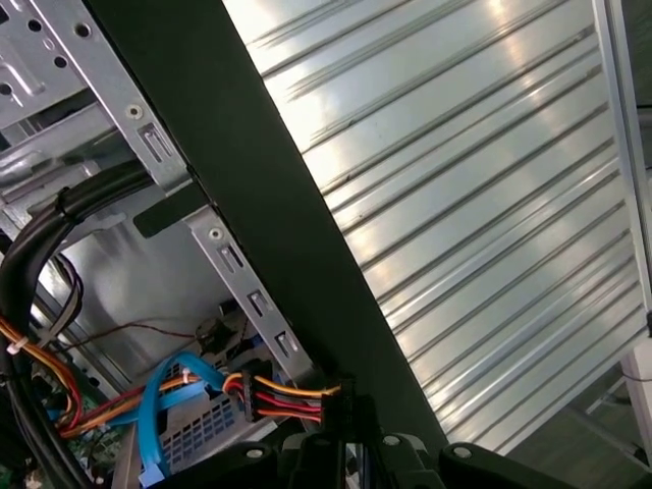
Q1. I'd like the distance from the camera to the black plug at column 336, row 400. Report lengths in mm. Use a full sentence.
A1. The depth at the black plug at column 336, row 400 is 151 mm.

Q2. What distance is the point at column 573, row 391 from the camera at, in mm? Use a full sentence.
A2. The distance from the camera to the point at column 573, row 391 comes out to 523 mm.

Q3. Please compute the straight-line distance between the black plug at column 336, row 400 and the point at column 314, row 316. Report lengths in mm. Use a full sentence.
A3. The actual distance between the black plug at column 336, row 400 and the point at column 314, row 316 is close to 34 mm.

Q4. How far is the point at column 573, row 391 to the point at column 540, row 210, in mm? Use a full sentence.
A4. The distance separating the point at column 573, row 391 and the point at column 540, row 210 is roughly 263 mm.

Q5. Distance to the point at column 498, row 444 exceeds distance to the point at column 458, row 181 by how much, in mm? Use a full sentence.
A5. The depth offset of the point at column 498, row 444 relative to the point at column 458, row 181 is 110 mm.

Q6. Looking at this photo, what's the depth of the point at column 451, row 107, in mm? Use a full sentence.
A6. The point at column 451, row 107 sits 363 mm from the camera.

